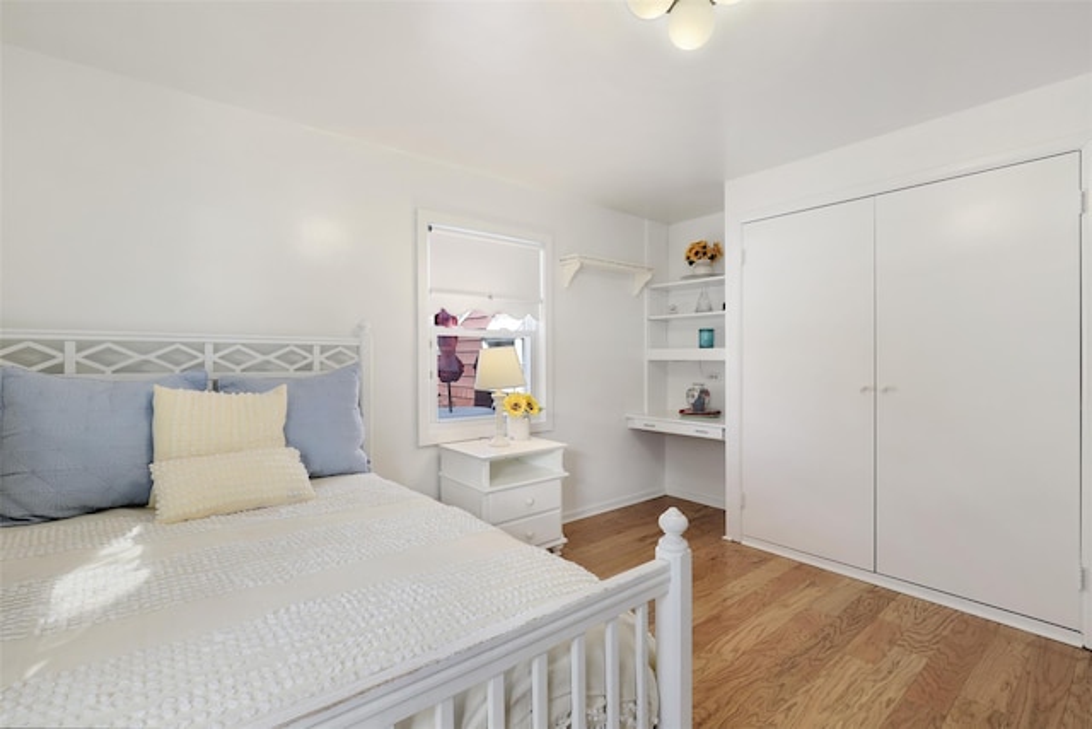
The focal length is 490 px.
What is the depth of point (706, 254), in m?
3.643
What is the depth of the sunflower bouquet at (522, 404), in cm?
291.5
